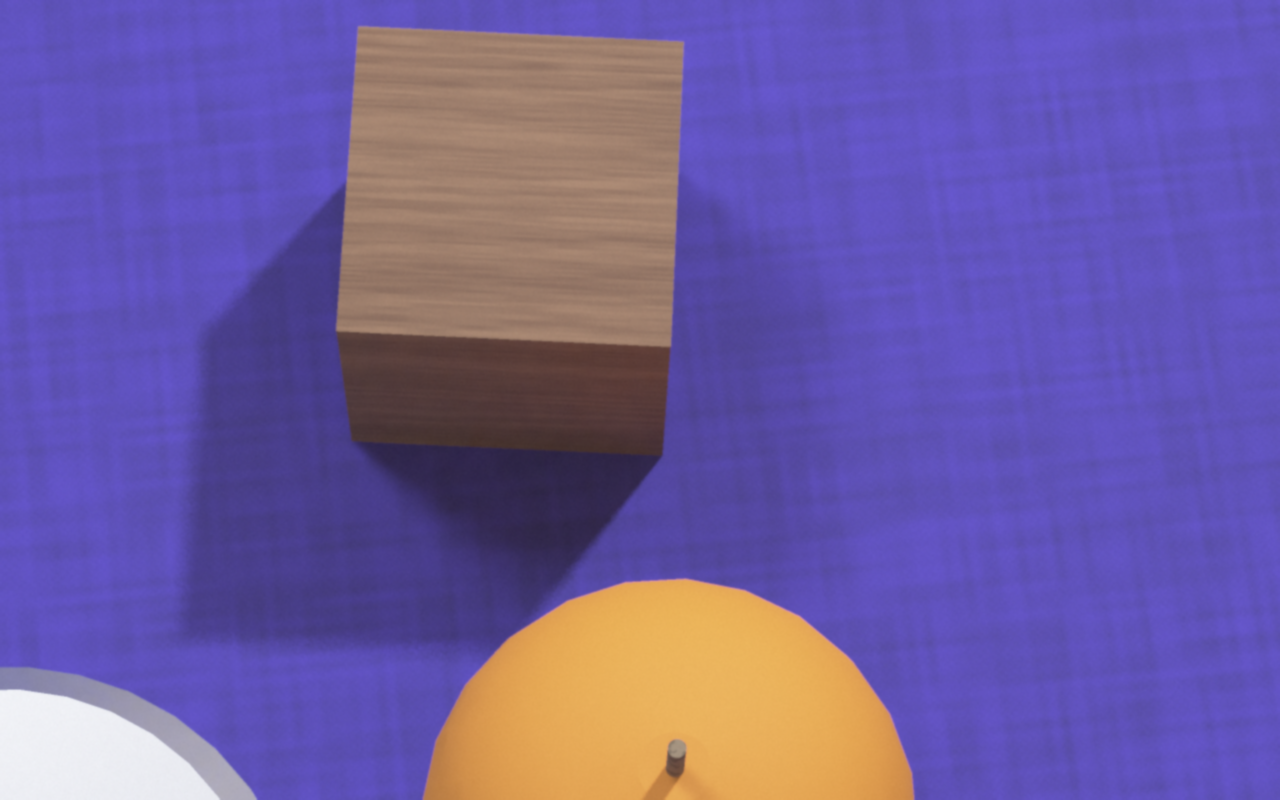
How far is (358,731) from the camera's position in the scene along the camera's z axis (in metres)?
0.620

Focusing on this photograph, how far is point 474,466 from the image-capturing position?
63.4cm

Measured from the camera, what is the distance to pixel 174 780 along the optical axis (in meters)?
0.504

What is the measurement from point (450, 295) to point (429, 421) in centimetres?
3.7

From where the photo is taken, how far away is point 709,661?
56.2cm

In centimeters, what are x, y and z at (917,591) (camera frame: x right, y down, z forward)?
(4.1, 2.9, 62.9)

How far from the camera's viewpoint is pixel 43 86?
654 mm

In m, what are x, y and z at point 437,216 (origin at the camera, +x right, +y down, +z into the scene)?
(-0.029, -0.026, 0.597)

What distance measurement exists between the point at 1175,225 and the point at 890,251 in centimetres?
4.4

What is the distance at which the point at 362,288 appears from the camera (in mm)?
593

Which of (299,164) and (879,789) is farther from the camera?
(299,164)

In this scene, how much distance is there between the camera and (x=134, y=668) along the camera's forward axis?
0.623 m

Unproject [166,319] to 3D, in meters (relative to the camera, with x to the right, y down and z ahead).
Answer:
(-0.072, -0.012, 0.641)

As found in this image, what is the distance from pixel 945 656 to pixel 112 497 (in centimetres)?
12.7

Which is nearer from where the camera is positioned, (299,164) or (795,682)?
(795,682)

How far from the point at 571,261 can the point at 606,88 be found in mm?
27

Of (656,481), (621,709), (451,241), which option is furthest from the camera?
(656,481)

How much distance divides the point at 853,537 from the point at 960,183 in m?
0.060

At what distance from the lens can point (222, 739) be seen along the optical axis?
61.9 cm

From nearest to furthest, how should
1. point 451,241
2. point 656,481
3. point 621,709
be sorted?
point 621,709
point 451,241
point 656,481

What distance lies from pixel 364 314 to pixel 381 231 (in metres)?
0.013

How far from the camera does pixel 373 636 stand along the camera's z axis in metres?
0.625

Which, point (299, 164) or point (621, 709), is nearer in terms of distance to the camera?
point (621, 709)
